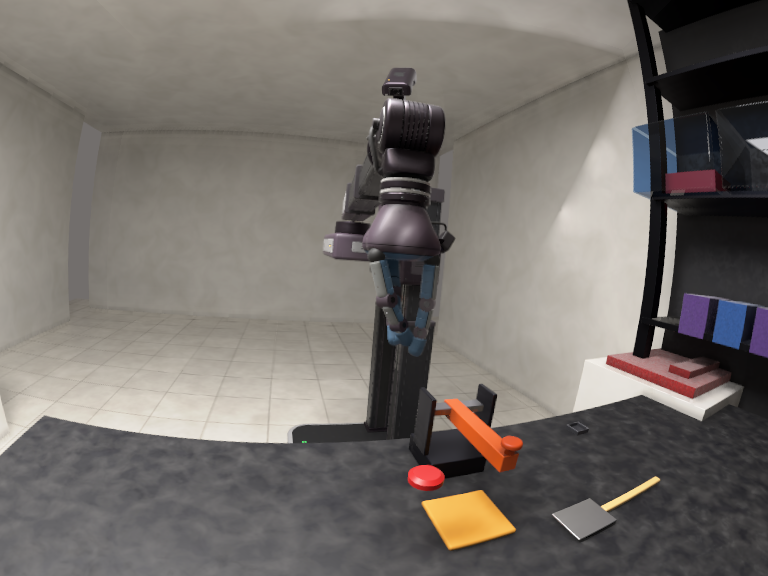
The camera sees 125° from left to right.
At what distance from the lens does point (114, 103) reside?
288.6 centimetres

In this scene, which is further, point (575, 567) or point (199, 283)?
point (199, 283)

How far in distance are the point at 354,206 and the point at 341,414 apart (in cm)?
175.5

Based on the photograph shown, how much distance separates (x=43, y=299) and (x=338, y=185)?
426.8 cm

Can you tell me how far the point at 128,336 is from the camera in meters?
3.232

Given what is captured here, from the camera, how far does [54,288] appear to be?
2.957 metres

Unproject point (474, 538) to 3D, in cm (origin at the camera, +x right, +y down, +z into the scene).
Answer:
(13.5, 37.3, 42.2)

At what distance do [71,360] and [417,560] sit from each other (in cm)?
346.4

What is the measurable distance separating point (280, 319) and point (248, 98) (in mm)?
3039

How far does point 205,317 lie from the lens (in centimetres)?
458.4

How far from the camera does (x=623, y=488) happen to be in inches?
20.19

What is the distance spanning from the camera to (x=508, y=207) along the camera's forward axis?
10.634 ft

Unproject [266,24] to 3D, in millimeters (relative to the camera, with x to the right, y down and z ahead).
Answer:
(-825, -1850, 1899)

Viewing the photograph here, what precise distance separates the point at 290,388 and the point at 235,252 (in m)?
2.747

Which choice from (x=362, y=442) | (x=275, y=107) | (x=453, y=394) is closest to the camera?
(x=362, y=442)

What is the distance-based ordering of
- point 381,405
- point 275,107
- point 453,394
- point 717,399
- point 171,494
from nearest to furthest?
1. point 171,494
2. point 717,399
3. point 381,405
4. point 453,394
5. point 275,107

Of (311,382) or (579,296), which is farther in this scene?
(311,382)

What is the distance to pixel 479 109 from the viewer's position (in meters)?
3.243

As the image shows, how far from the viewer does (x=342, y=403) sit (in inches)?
98.50

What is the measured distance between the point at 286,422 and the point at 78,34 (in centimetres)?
333.6

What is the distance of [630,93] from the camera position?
173.2 cm

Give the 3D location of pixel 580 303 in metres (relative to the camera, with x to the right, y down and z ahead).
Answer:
(1.436, 0.113, 2.306)
